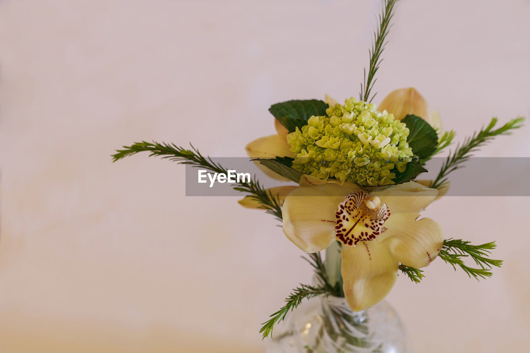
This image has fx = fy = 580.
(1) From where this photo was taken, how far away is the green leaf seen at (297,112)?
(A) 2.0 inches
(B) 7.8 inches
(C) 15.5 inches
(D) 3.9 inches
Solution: C
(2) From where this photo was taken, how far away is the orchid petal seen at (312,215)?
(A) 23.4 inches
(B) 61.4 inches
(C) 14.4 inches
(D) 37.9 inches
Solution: C
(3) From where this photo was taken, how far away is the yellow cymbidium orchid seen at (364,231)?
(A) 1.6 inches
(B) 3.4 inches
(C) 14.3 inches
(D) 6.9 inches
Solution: C
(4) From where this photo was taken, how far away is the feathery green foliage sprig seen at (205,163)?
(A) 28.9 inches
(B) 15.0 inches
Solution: B
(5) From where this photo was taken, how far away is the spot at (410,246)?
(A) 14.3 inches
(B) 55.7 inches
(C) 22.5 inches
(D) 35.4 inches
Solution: A
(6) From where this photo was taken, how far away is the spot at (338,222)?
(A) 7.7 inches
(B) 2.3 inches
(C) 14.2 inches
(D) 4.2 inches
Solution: C
